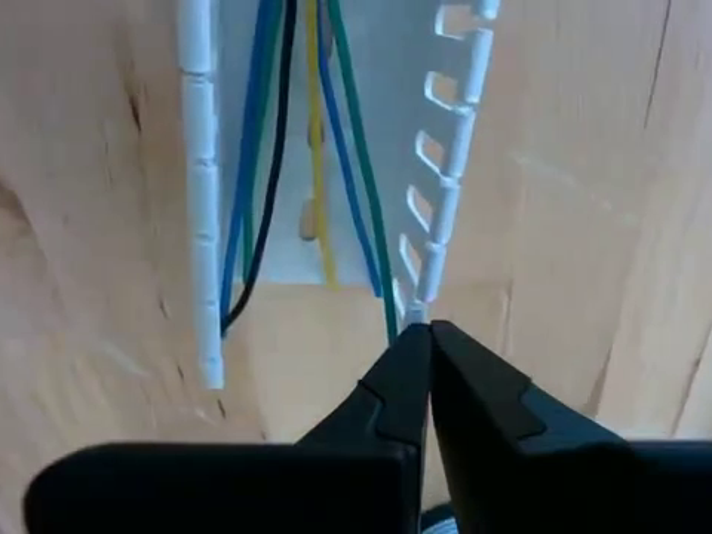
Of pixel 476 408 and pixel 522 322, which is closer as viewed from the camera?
pixel 476 408

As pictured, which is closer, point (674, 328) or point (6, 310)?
point (6, 310)

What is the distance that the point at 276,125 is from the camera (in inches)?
5.11

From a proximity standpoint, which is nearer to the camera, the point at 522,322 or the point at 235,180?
the point at 235,180

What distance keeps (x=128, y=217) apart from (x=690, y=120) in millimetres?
174

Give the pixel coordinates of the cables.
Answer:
(344, 162)

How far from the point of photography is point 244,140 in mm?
131

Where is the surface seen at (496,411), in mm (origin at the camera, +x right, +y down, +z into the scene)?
(19, 20, 64)

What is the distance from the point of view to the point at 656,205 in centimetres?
16.1

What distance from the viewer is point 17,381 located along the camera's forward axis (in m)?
0.163

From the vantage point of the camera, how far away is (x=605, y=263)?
0.562 feet

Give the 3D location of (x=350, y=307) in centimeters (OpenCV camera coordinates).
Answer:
(-0.1, 1.4, 16.6)

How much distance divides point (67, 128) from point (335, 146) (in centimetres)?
6.7

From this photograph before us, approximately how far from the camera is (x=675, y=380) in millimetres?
214

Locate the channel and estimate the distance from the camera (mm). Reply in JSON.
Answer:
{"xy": [198, 177], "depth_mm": 129}

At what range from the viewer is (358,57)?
12.3cm

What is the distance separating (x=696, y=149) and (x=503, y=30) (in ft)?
0.270

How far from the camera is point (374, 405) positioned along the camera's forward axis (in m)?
0.067

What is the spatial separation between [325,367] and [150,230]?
0.076 m
